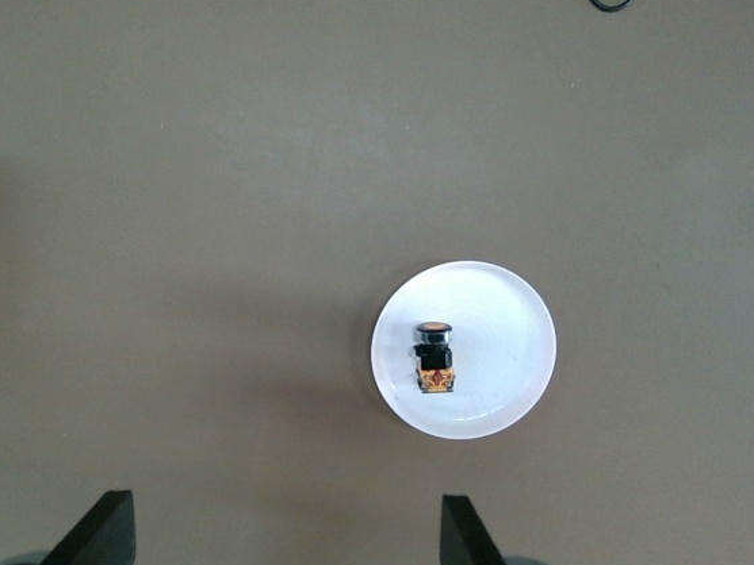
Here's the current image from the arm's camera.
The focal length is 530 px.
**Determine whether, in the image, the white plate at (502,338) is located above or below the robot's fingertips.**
Above

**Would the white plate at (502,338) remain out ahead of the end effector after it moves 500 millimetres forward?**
No

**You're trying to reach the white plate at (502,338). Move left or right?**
right

